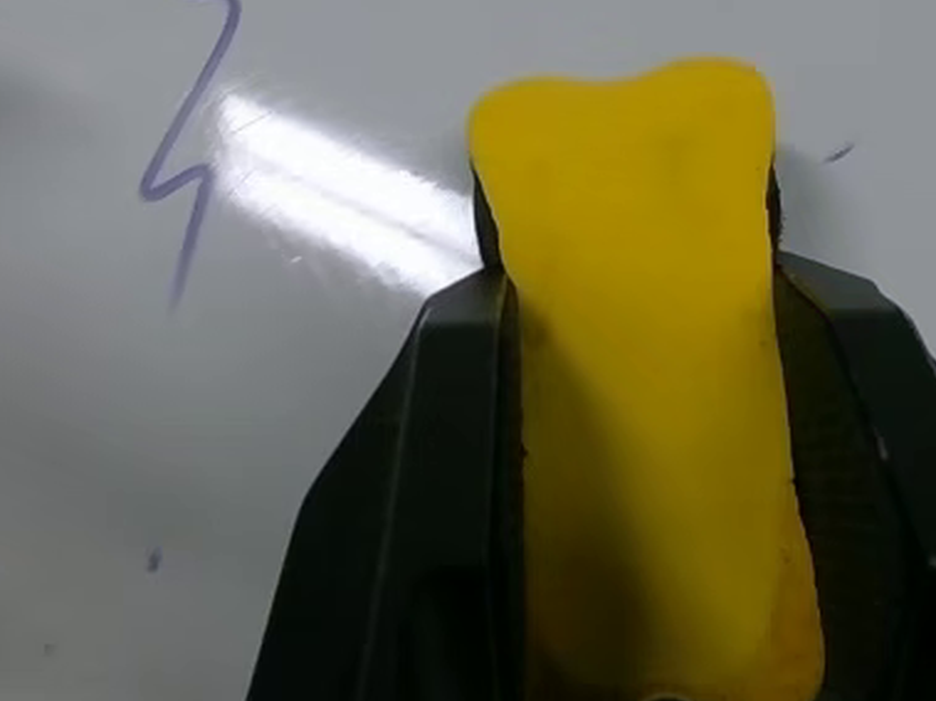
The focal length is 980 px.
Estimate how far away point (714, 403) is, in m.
0.09
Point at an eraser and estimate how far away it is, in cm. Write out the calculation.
Position in the image: (643, 361)
Opposite edges: (616, 80), (679, 699)
Size in pixels = sqrt((679 - 616)**2 + (699 - 80)**2) = 622 px
Actual size ~ 6.3 cm
Depth = focal length * actual size / size in pixels = 980 * 6.3 / 622 = 9.9 cm
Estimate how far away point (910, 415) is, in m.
0.07
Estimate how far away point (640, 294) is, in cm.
9.7
